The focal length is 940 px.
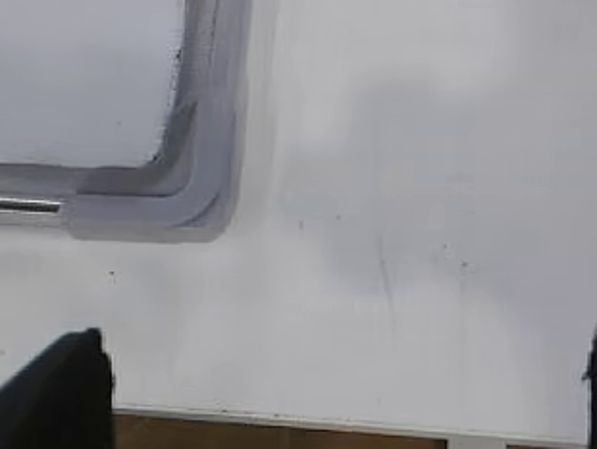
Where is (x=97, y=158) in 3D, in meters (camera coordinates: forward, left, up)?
(0.301, 0.063, 0.021)

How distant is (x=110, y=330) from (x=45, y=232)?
0.04 m

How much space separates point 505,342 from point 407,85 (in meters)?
0.09

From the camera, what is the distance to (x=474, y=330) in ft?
0.96

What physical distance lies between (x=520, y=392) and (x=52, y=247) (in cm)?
15.1

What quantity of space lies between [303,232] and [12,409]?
0.21 meters

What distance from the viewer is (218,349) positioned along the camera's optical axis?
0.29 meters

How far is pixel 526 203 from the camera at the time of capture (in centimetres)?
30.4

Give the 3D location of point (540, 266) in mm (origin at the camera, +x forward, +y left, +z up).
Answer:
(298, -77, -14)

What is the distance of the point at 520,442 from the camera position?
0.942 ft

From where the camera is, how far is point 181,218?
28.4 centimetres

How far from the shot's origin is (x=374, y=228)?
0.993ft

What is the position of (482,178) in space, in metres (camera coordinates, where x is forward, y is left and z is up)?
(0.307, -0.061, 0.015)

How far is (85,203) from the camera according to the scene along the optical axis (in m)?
0.29

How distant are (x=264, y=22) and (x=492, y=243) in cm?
10.9

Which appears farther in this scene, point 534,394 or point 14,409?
point 534,394

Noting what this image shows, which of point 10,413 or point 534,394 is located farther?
point 534,394

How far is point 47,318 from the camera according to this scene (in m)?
0.29

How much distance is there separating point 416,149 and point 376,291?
5.0 centimetres

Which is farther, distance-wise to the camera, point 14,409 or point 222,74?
point 222,74

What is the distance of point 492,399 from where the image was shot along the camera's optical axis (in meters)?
0.29
